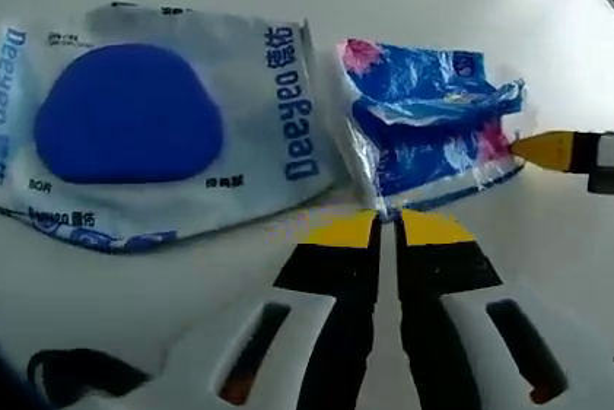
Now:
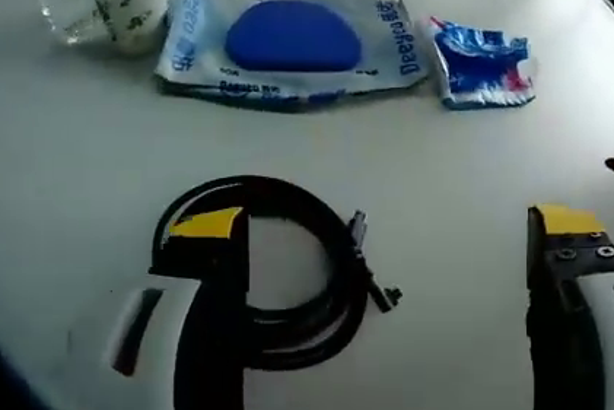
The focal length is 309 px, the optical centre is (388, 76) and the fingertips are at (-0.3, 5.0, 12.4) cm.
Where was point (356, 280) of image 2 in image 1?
out of view
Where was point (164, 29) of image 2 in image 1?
out of view
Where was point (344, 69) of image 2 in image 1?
[190, 176]
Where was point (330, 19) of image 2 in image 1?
[178, 76]
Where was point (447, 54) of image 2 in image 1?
[374, 129]
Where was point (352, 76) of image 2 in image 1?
[196, 195]
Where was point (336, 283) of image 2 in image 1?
out of view
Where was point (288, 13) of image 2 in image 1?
[118, 71]
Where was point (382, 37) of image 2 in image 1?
[262, 102]
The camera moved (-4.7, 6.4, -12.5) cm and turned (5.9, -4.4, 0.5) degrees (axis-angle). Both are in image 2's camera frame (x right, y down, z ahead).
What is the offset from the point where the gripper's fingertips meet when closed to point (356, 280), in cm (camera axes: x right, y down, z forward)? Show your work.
Match in image 1: out of view, so can't triangulate
Depth by eye ≈ 13.7 cm
Right of the camera ≈ -1.7 cm
Down from the camera ≈ 10.8 cm
Offset = (right, down, depth) − fingertips = (-1.7, 10.8, 13.7) − (-0.3, 5.0, 12.4) = (-1.4, 5.8, 1.3) cm
Would the fingertips close on that exact spot? no
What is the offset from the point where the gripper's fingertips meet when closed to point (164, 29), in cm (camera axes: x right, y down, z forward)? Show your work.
Match in image 1: out of view, so can't triangulate
Depth by eye ≈ 18.4 cm
Right of the camera ≈ -16.7 cm
Down from the camera ≈ -3.5 cm
Offset = (right, down, depth) − fingertips = (-16.7, -3.5, 18.4) − (-0.3, 5.0, 12.4) = (-16.4, -8.5, 6.0) cm
Would the fingertips close on that exact spot? no
